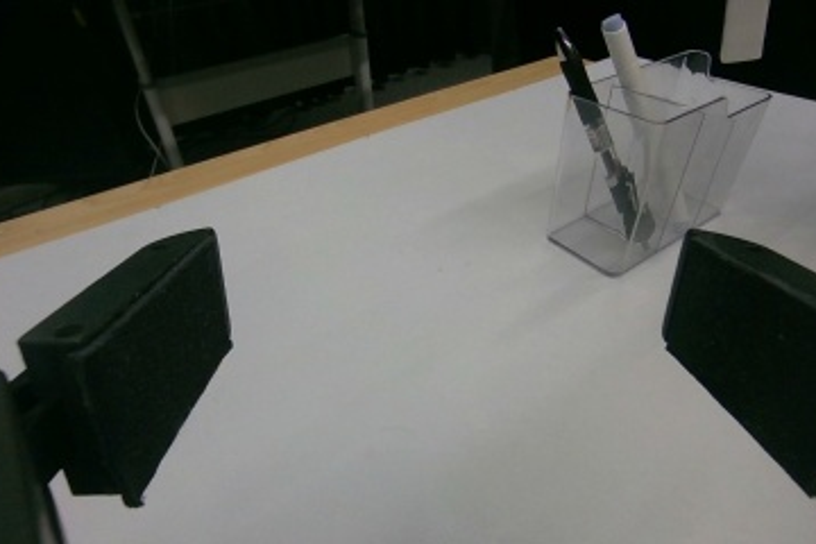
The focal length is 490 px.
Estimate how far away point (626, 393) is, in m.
0.24
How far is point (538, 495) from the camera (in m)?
0.20
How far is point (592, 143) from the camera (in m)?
0.28
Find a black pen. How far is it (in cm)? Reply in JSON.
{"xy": [622, 184], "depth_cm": 27.6}
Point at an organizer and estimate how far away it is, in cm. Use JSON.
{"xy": [681, 125], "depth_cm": 25.3}
